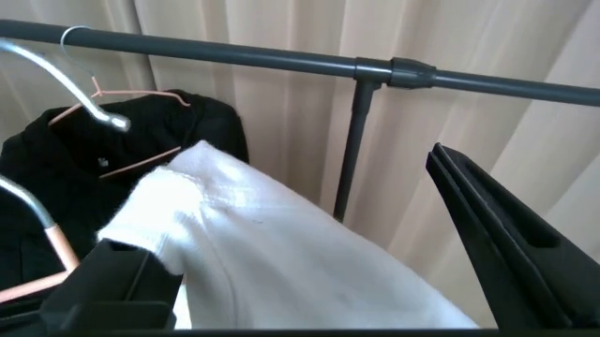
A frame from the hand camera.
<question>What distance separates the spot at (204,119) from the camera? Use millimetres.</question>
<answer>540 millimetres.</answer>
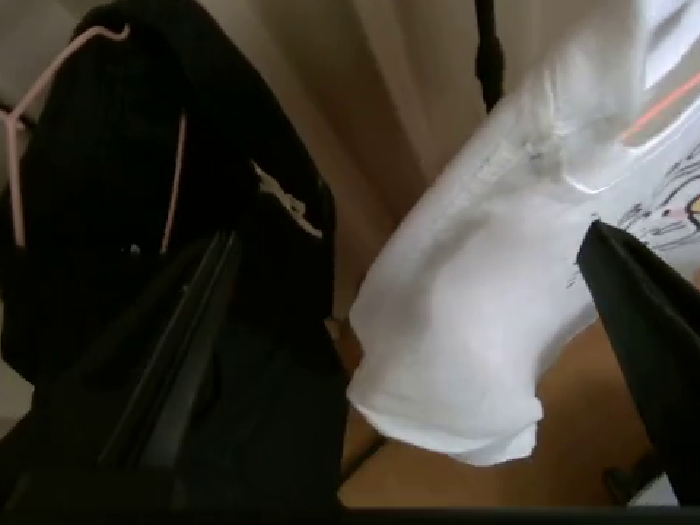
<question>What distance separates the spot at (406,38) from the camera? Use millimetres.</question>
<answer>809 millimetres.</answer>
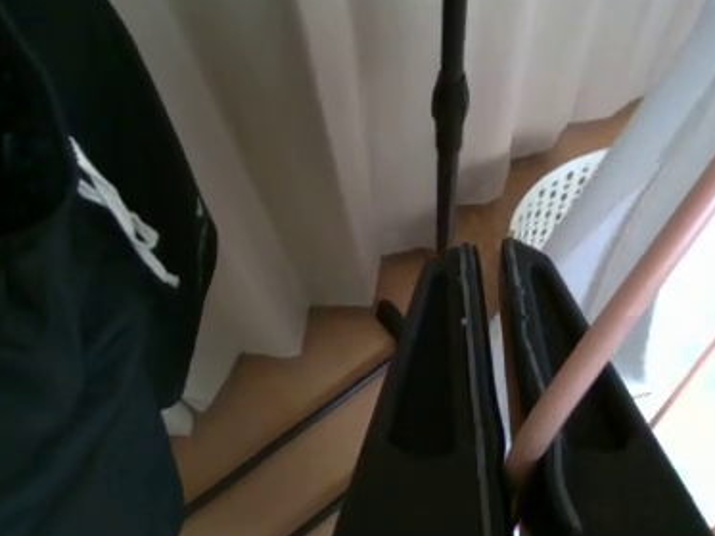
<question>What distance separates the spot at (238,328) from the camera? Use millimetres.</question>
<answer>1205 millimetres.</answer>
